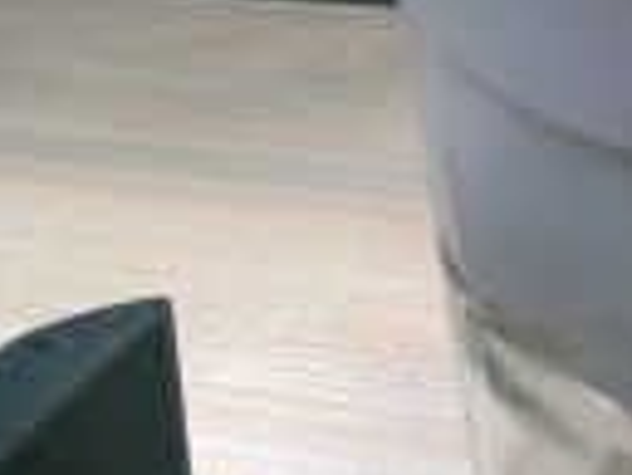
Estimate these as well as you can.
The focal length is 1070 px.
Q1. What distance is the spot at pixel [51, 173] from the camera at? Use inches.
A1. ~11.0in

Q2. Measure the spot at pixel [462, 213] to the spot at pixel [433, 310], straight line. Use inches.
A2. ~5.9in

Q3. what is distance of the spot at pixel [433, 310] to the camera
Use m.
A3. ~0.218m

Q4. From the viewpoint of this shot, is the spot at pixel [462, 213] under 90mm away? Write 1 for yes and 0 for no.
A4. 1

